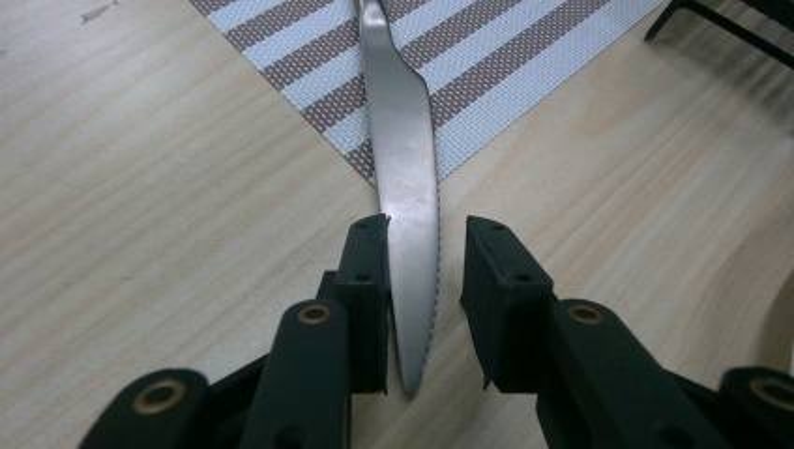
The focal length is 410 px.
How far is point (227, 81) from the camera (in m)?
0.137
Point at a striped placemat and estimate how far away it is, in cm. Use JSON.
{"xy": [495, 51], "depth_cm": 15.0}
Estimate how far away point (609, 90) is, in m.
0.147
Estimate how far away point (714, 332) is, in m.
0.114
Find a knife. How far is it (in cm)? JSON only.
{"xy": [397, 98], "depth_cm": 13.2}
